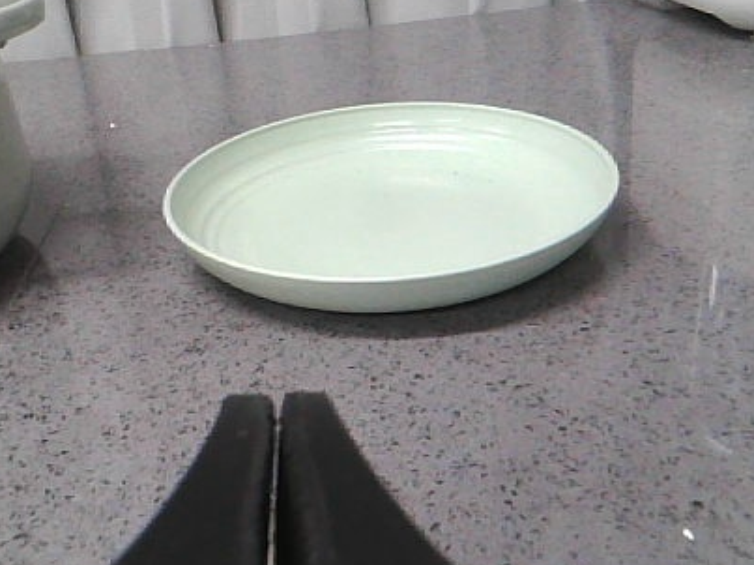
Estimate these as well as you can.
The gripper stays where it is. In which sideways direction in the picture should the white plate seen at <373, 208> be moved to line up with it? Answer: left
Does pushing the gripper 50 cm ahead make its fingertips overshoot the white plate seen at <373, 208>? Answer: yes
